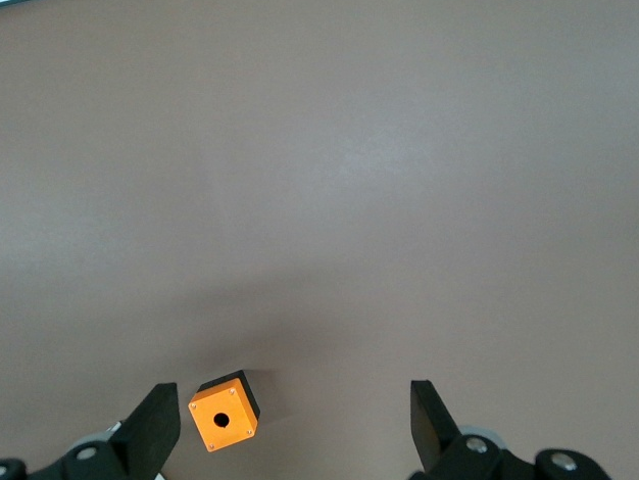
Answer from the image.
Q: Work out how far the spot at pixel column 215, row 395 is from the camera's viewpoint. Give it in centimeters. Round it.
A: 55 centimeters.
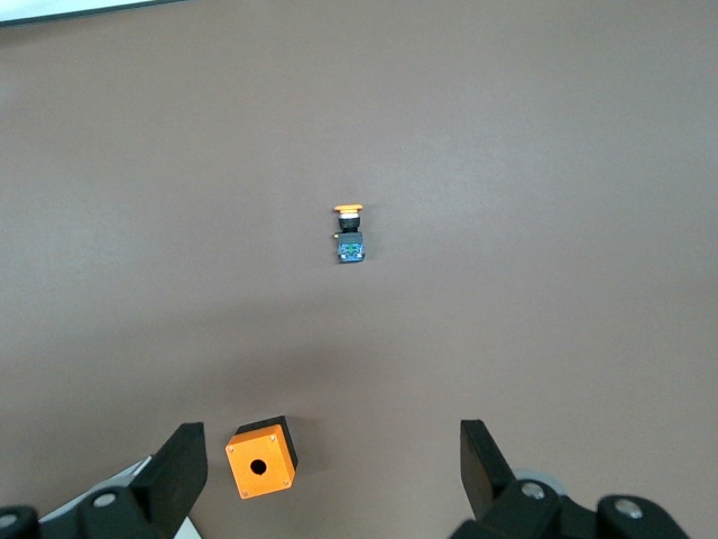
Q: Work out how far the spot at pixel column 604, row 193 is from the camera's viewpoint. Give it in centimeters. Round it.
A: 60 centimeters.
